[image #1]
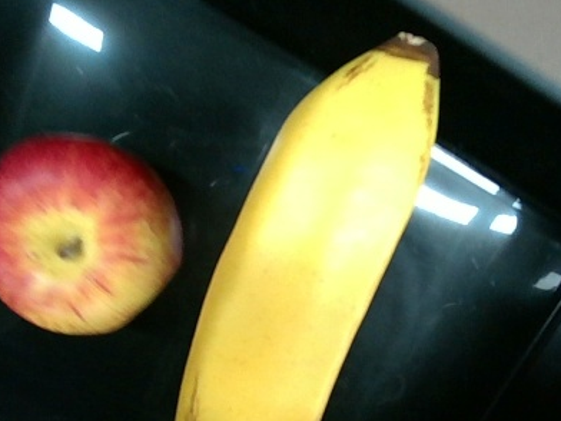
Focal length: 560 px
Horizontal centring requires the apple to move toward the right.
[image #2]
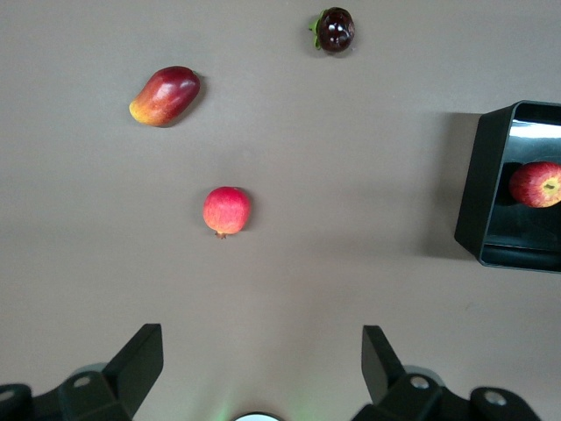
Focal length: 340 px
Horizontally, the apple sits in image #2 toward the right.
